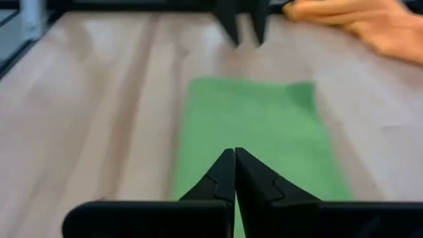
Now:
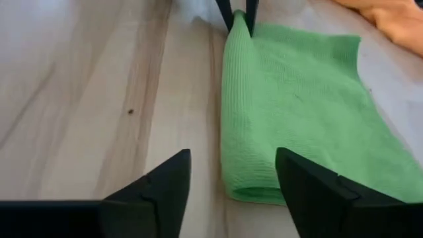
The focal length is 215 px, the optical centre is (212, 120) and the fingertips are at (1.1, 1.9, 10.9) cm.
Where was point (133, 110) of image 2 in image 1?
[103, 197]
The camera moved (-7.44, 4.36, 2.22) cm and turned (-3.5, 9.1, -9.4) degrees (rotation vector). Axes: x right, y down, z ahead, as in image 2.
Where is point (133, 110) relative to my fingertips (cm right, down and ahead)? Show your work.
Same point in image 1: (103, 197)
Lens distortion: small
With the camera's turn undone = (103, 197) rotated by (3.5, -9.1, 9.4) degrees = (47, 167)
Shift in x = 47 - 133 = -86 px
Pixels from centre = 47 - 212 = -165 px
Depth = (focal length · move right - pixels from centre · move ahead) / shift = (215 · (-7.44) - (-165) · 2.22) / (-86) = (-1599.6 - (-366.3)) / (-86) = -1233.3 / (-86) = 14.3 cm
Right of the camera = (x - centre x) · depth / focal length = (133 - 212) · 14.3 / 215 = -5.3 cm
Down from the camera = (y - centre y) · depth / focal length = (110 - 120) · 14.3 / 215 = -0.7 cm
Offset = (right, down, depth) - fingertips = (-5.3, -0.7, 14.3) - (1.1, 1.9, 10.9) = (-6.4, -2.6, 3.4) cm
Would closing now pinch that exact spot? no
